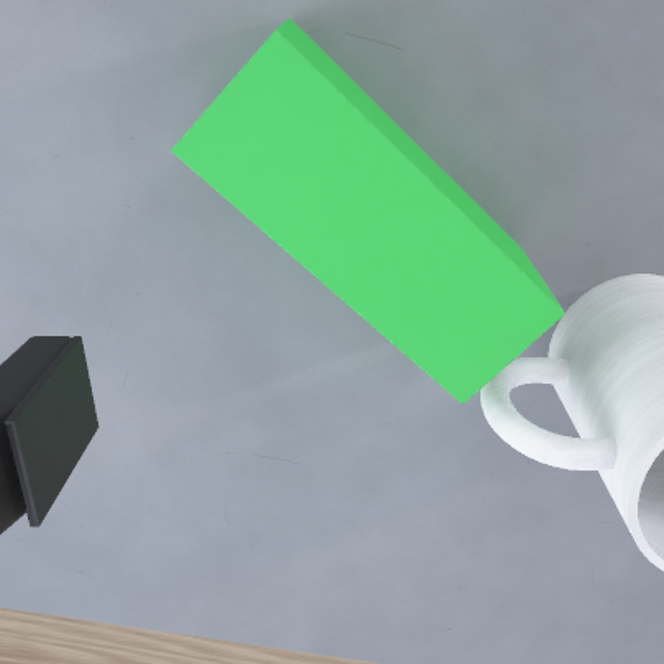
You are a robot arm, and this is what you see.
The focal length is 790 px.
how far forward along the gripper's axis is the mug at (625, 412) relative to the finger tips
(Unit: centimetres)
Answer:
About 8.1 cm.
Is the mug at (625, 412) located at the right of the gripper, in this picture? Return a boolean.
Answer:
True
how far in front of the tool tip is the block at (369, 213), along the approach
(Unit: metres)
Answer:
About 0.089 m.
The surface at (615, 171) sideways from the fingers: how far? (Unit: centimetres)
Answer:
Right by 8.8 cm.
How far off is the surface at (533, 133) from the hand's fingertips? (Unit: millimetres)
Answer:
About 167 mm.
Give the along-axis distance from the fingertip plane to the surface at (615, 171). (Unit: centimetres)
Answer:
About 15.7 cm.
